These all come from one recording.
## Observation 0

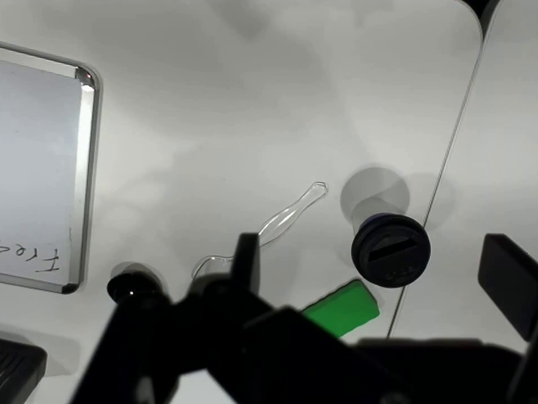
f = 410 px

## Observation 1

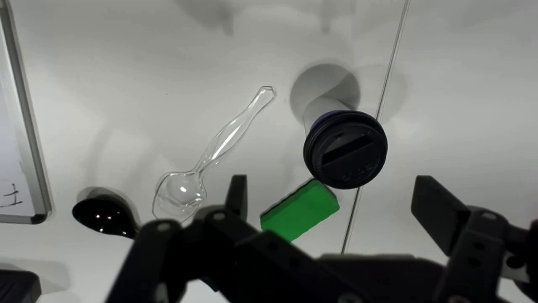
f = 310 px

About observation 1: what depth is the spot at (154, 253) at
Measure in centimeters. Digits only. 9.4
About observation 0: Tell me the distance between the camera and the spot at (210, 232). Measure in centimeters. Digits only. 50.9
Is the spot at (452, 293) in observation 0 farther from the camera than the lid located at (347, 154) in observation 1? Yes
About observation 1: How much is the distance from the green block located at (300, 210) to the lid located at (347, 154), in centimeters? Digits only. 16.4
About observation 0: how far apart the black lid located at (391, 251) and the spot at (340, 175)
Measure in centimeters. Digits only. 12.3
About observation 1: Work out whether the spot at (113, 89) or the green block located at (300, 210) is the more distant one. green block located at (300, 210)
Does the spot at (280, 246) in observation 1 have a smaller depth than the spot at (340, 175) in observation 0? Yes
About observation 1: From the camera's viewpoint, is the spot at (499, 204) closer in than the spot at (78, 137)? No
